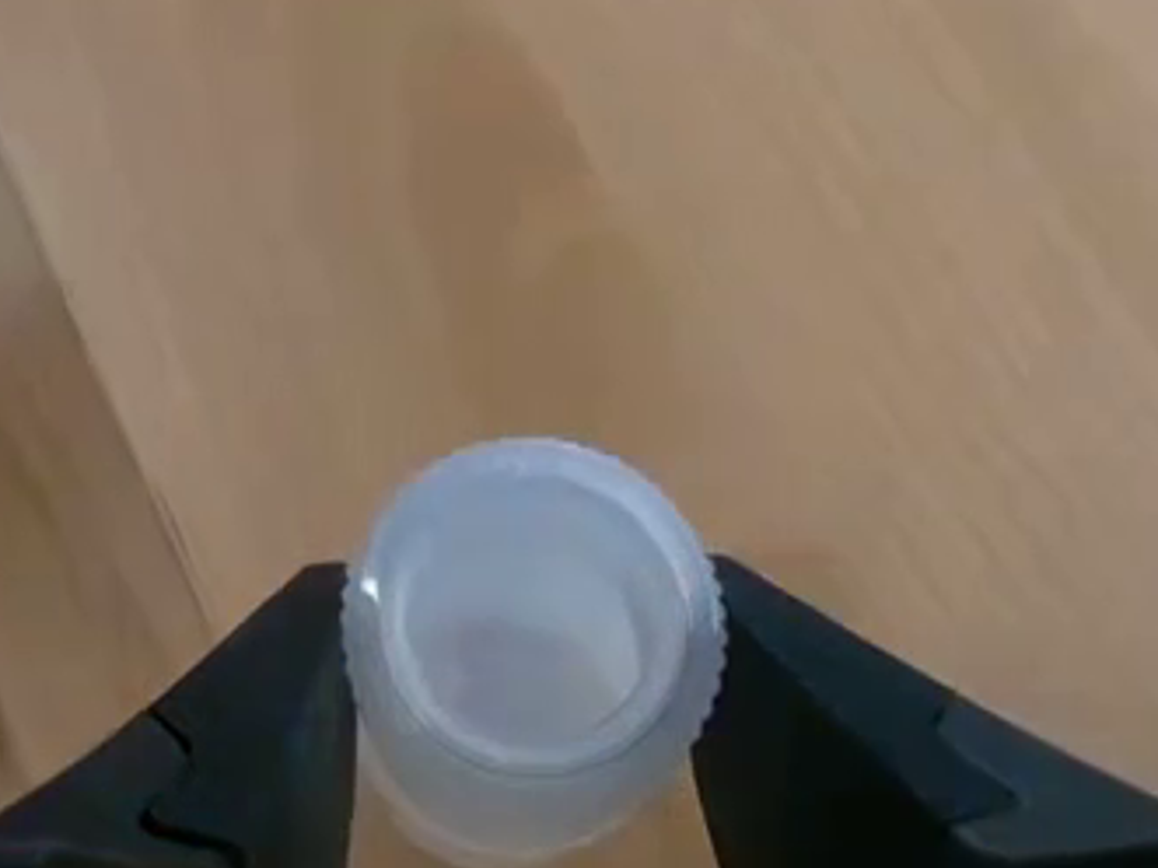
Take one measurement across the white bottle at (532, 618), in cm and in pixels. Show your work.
True size ~ 3.4 cm
Endpoints: (502, 443), (573, 850)
Size in pixels = sqrt((573 - 502)**2 + (850 - 443)**2) = 413 px
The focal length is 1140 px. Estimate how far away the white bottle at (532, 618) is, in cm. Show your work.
Depth = focal length * true size / size in pixels = 1140 * 3.4 / 413 = 9.4 cm
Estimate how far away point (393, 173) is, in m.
0.173
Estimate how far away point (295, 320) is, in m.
0.165
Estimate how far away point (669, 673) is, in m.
0.091
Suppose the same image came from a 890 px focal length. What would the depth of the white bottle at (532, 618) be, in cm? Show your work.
Depth = focal length * true size / size in pixels = 890 * 3.4 / 413 = 7.3 cm
